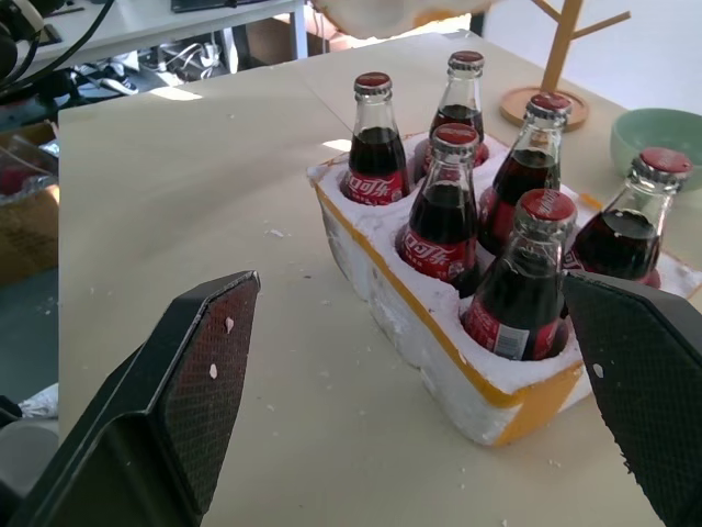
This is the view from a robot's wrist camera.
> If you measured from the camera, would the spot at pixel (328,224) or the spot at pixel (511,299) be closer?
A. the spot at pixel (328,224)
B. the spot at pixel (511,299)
B
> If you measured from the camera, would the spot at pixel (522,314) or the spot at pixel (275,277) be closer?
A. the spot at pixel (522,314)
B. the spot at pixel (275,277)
A
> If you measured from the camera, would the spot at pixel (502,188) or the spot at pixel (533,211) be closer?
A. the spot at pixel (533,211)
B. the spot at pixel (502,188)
A
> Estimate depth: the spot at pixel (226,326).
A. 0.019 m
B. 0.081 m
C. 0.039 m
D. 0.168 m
B
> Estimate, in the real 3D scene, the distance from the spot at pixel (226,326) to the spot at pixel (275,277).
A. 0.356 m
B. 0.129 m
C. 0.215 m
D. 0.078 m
A
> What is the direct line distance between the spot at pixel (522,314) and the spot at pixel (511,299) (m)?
0.011 m
